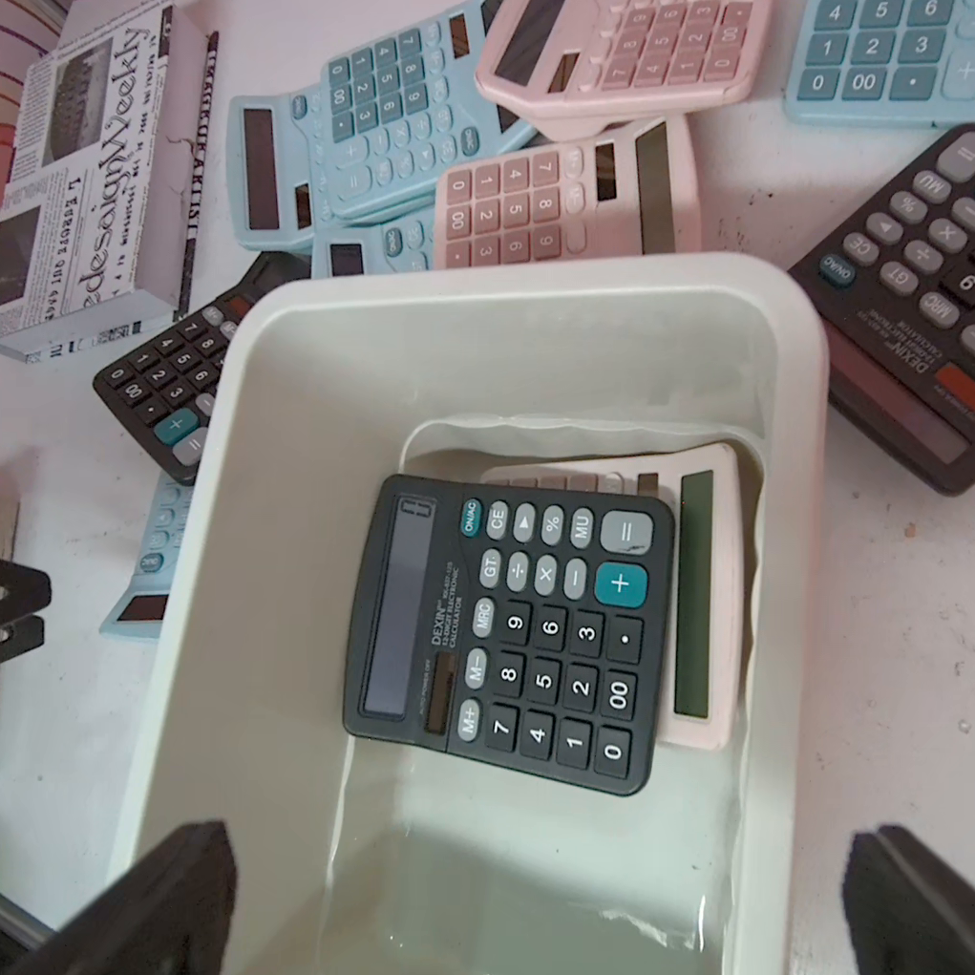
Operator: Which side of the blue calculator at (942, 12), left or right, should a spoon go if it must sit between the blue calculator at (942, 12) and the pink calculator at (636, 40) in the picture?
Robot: Left
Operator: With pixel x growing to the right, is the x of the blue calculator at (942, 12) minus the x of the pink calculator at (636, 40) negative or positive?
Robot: Positive
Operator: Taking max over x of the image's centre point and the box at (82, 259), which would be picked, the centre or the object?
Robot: The centre
